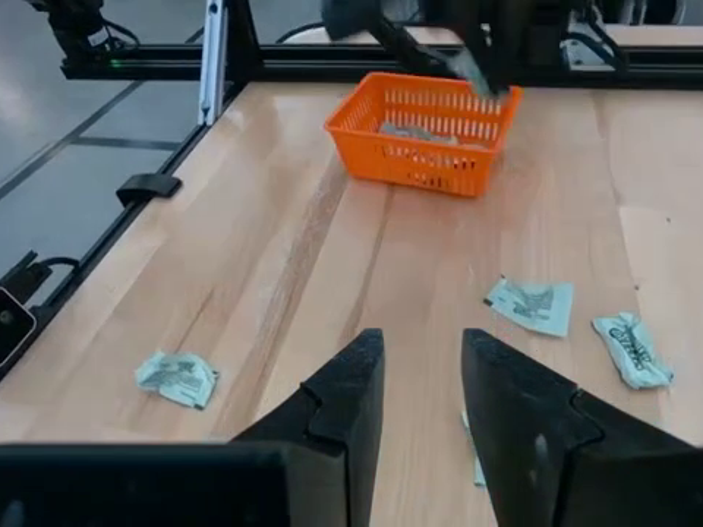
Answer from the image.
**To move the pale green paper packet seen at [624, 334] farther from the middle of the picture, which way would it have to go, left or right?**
right

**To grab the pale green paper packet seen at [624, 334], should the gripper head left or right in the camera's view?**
right

